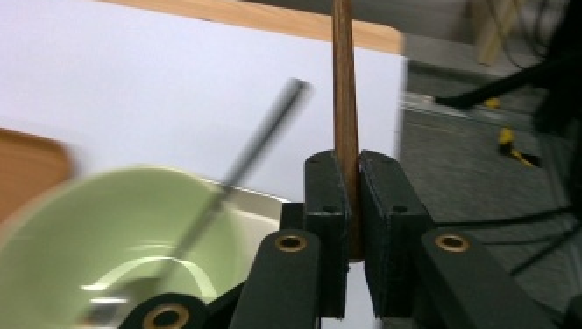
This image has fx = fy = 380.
[INFO] real distance the point at (239, 58) to the point at (430, 20): 151.9 cm
[INFO] the point at (300, 25) vs the point at (241, 186) depth delta: 18.5 cm
[INFO] the point at (430, 20) range from camera: 164.9 cm
[INFO] the point at (503, 123)–the point at (419, 126) distance: 29.3 cm
[INFO] depth to the point at (239, 58): 39.8 cm
[INFO] point-to-point distance the point at (300, 25)–the point at (274, 100): 17.0 cm
[INFO] farther from lens, the point at (274, 100) or the point at (503, 123): The point at (503, 123)
[INFO] the point at (419, 126) distance from viewpoint: 121.6 cm
